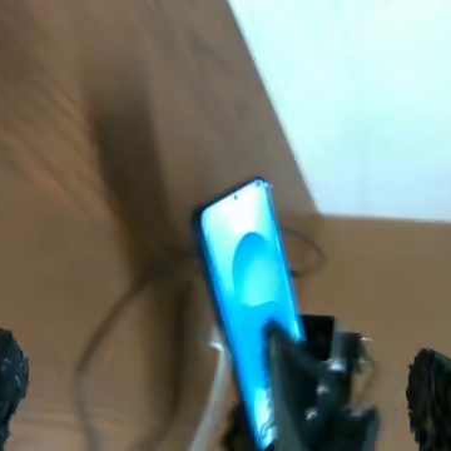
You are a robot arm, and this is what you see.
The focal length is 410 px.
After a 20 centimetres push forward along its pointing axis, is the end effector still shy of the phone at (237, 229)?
No.
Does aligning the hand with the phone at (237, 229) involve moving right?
Yes.
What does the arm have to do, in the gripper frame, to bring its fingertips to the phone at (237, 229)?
Right by 1.2 centimetres; down by 3.0 centimetres; forward by 13.3 centimetres.
